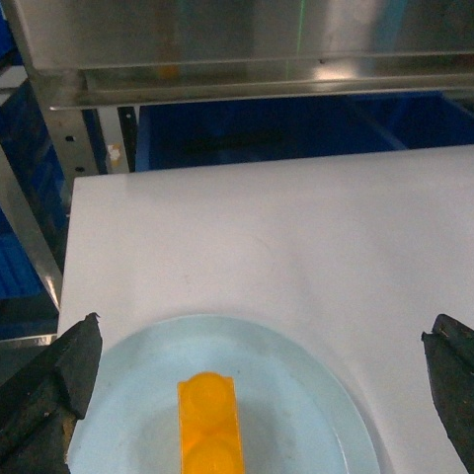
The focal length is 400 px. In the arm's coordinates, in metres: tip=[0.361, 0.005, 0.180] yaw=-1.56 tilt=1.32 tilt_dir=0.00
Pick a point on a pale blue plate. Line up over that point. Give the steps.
Pale blue plate: at (316, 395)
Spot straight below the gripper: below the picture
Offset right in the picture ≈ 0.049 m
Offset up in the picture ≈ 0.053 m
Picture right, in the arm's axes = (cos(yaw), sin(yaw)) = (cos(-1.56), sin(-1.56)) = (0.011, -1.000)
Picture up, in the arm's axes = (-sin(yaw), cos(yaw)) = (1.000, 0.011)
Move = offset right × picture right + offset up × picture up = 0.049 × (0.011, -1.000) + 0.053 × (1.000, 0.011) = (0.054, -0.048) m
Goal = tip + move = (0.361, 0.005) + (0.054, -0.048) = (0.415, -0.043) m
Distance to move = √(0.054² + (-0.048)²) = 0.072 m
Lined up to begin with (within 0.02 m)? 0.072 ≥ 0.02, so no
